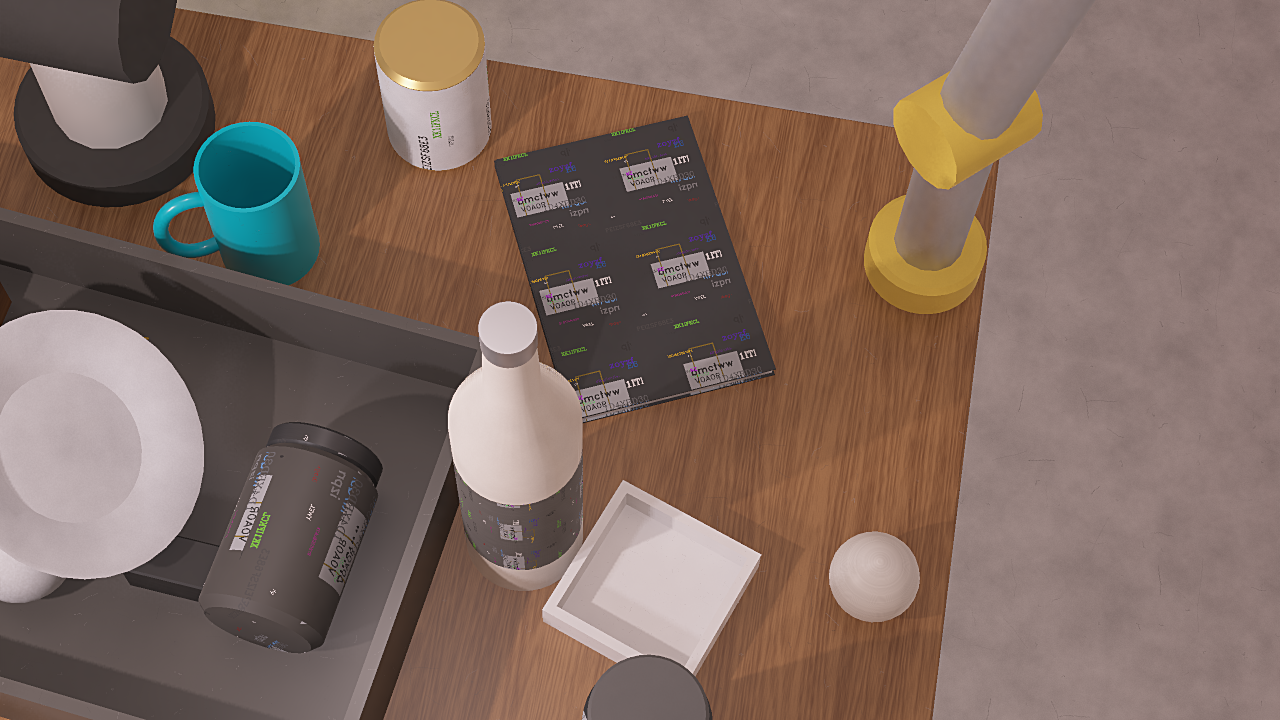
Using depth, how far is the can near (434, 83) from the jar near (293, 538) in cm? Reply in plain English.
=> My estimate is 32 centimeters.
Using depth, how far is the book near (633, 268) from the bottle near (517, 457) in cm? Reply in plain English.
=> My estimate is 30 centimeters.
Using depth, how far is the point at (528, 278) from the point at (185, 273) in cm? Reply in plain English.
=> My estimate is 23 centimeters.
Using depth, how far is the point at (133, 689) from the point at (1248, 447) in cm? Reply in plain English.
=> My estimate is 129 centimeters.
Using depth, how far is the point at (1114, 621) from the point at (26, 114) in cm? Reply in plain English.
=> My estimate is 118 centimeters.
Is the bottle near (517, 457) or the can near (434, 83) the nearer one? Reply in plain English.
=> The bottle is nearer the lens.
From the viewpoint of this shot, is the book near (633, 268) under 200 centimeters away?
=> yes
Please tell me the depth of the point at (1248, 447) as seen from the camera. Give it in cm. Reply in plain English.
=> Around 209 centimeters.
